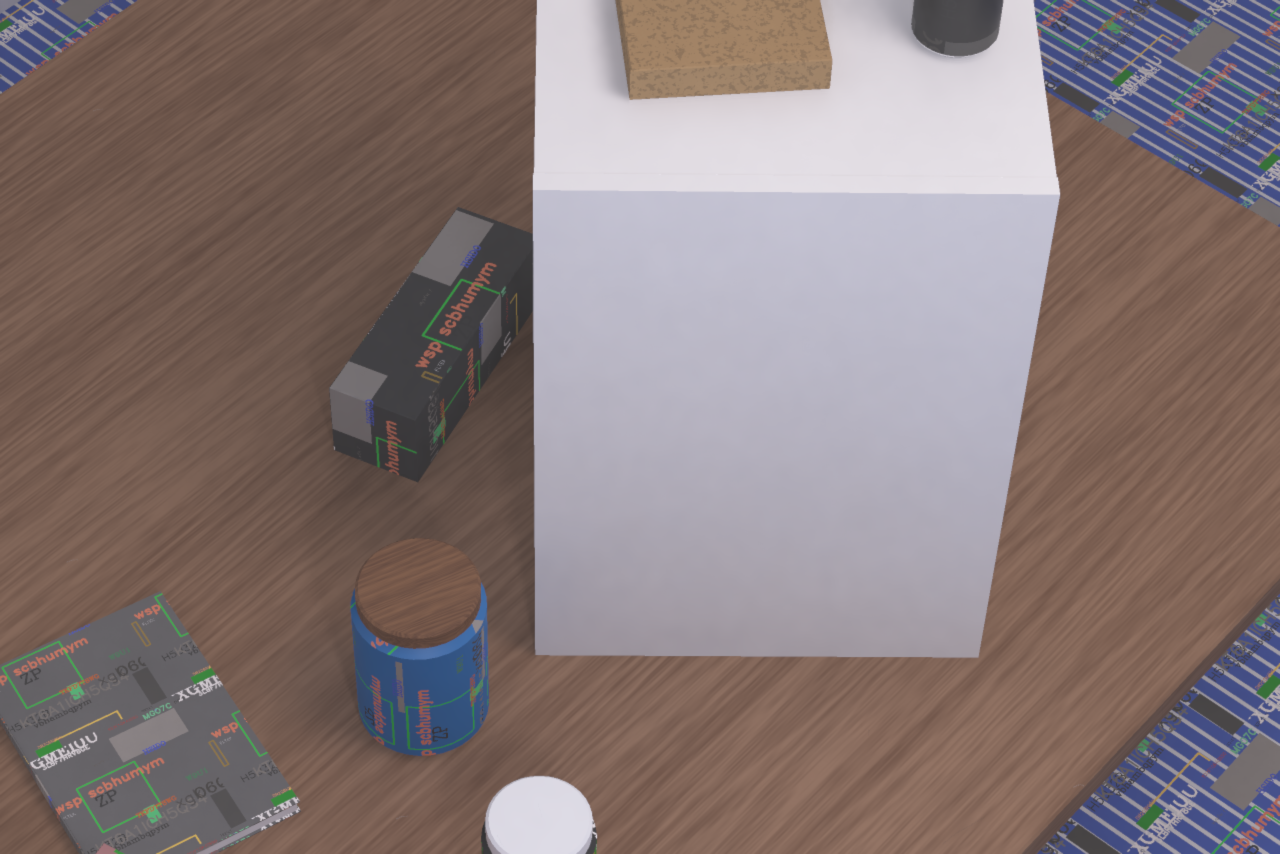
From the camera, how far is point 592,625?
7.044 ft

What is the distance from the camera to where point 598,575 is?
2105 millimetres

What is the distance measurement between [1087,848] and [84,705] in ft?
3.658

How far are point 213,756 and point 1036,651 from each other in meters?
0.565

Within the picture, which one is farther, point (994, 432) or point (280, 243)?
point (280, 243)

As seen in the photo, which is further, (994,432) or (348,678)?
(348,678)

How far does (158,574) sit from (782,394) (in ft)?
1.654

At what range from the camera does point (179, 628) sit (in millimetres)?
2165

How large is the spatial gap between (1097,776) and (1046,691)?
0.232 feet

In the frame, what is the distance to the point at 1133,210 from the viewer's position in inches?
96.80

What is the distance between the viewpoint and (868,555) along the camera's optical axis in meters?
2.091

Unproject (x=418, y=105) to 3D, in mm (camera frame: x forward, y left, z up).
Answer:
(2516, 176, 255)

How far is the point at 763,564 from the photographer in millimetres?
2097

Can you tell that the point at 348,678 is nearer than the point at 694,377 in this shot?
No

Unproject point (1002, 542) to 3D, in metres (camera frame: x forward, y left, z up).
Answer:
(2.245, -0.256, -0.082)

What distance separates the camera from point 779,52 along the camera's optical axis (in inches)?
73.59

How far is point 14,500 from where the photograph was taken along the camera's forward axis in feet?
7.380
